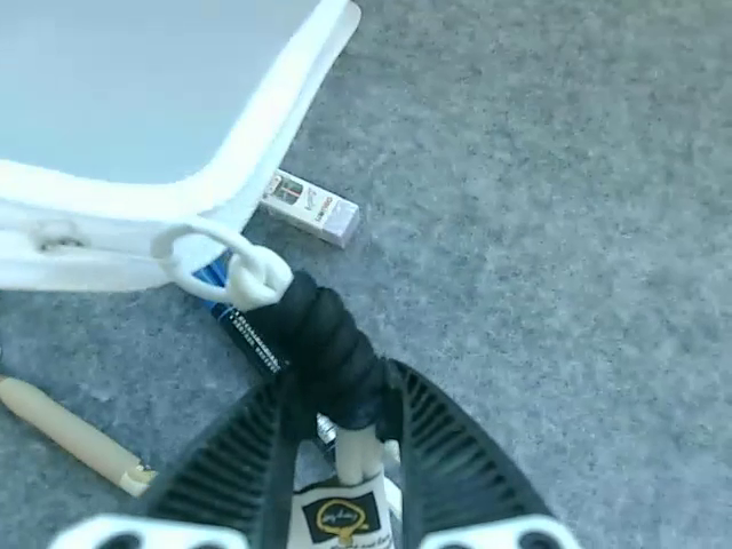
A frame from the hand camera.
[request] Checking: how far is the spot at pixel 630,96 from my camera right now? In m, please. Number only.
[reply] 0.234
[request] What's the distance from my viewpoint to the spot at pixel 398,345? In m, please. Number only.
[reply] 0.199
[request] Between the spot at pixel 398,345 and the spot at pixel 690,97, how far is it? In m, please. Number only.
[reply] 0.175
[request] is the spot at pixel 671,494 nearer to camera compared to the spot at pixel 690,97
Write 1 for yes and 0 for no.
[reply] 1
